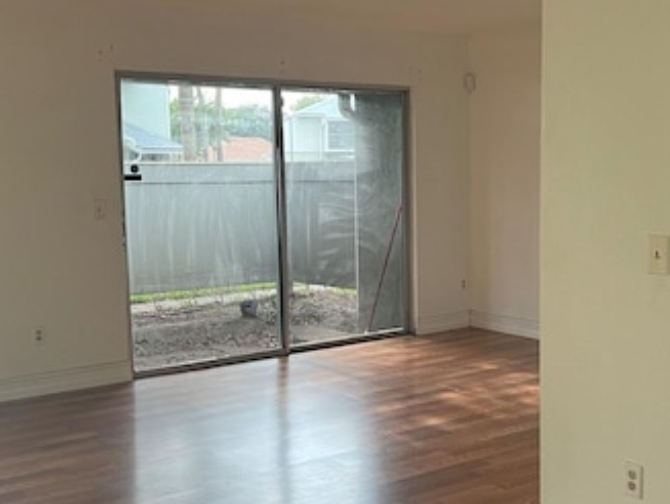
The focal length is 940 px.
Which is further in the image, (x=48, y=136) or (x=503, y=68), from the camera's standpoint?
(x=503, y=68)

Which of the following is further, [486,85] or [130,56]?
[486,85]

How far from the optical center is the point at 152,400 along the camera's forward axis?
18.9ft

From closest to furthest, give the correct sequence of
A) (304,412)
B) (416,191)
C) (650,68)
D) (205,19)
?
(650,68), (304,412), (205,19), (416,191)

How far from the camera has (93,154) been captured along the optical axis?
6.05 meters

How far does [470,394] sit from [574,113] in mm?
2889

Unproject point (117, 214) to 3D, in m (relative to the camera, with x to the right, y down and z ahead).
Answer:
(-1.38, -0.24, 6.17)

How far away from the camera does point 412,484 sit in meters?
4.07

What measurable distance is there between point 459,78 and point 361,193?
1.29 metres

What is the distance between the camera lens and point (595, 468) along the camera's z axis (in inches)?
122

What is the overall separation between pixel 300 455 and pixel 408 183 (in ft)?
11.2

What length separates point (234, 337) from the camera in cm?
685

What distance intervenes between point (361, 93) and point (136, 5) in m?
1.91

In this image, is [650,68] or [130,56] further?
[130,56]

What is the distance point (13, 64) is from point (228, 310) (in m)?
2.17

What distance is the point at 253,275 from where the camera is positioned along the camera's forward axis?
22.5ft

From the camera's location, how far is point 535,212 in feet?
23.5

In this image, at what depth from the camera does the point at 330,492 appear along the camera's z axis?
402 cm

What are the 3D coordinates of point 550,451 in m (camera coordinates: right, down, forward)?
(0.76, 0.71, 3.25)

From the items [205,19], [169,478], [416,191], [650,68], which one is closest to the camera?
[650,68]

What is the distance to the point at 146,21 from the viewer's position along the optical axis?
615cm

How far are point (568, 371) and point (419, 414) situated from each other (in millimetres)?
2155

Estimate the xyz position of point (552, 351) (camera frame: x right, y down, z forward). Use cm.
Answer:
(75, 35, 320)
